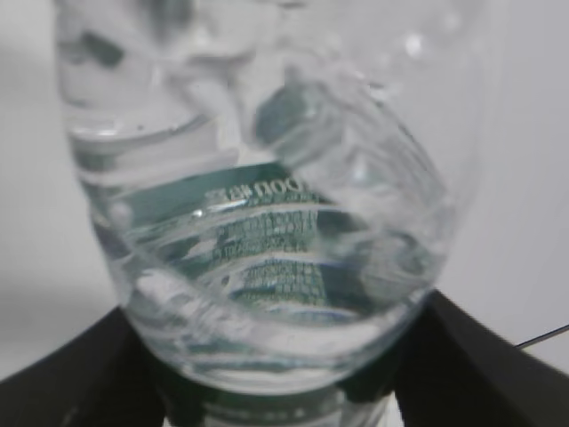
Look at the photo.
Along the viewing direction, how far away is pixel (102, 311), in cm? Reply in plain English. In camera coordinates, pixel (102, 311) has a depth of 18.2 centimeters.
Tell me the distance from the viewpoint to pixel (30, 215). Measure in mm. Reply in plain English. Pixel (30, 215) is at a depth of 180 millimeters.
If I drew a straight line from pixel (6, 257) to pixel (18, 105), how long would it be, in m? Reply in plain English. The estimated distance from pixel (18, 105) to pixel (6, 257) is 0.083 meters.
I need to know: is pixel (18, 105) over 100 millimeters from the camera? Yes
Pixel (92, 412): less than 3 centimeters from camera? No
